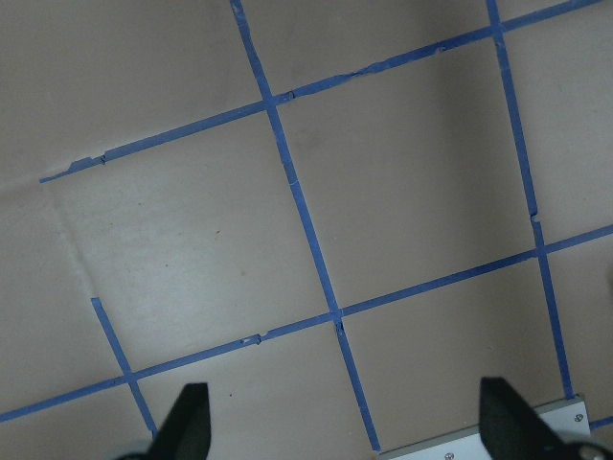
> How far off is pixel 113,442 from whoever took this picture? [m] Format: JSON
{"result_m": 0.52}
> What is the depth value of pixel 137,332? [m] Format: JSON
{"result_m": 0.49}
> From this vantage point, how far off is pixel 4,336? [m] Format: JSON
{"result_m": 0.49}
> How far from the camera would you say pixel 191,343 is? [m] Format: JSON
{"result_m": 0.50}
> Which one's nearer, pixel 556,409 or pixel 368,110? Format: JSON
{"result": "pixel 368,110"}
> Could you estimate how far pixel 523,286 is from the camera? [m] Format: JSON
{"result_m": 0.50}
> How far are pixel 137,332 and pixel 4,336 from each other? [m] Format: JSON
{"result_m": 0.15}
